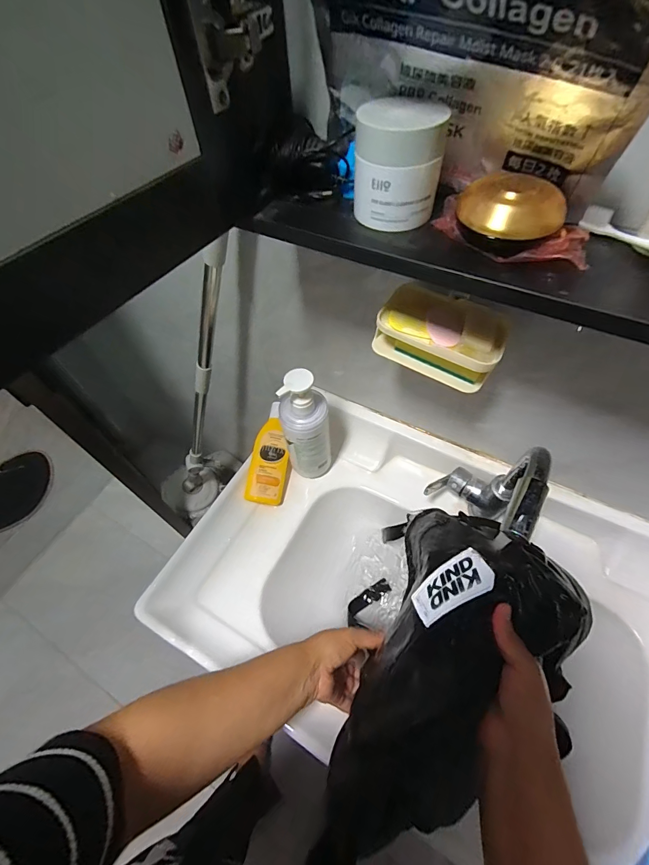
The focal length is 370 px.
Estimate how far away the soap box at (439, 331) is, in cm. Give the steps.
Endpoints: (382, 307), (501, 360)
Actual size ≈ 14.8 cm
Apparent size = √((501 - 382)² + (360 - 307)²) = 130 px
Depth = focal length × actual size / apparent size = 370 × 14.8 / 130 = 42.1 cm
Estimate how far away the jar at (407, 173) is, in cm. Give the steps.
Endpoints: (398, 97), (398, 233)
Actual size ≈ 11.4 cm
Apparent size = 233 - 97 = 136 px
Depth = focal length × actual size / apparent size = 370 × 11.4 / 136 = 31.0 cm
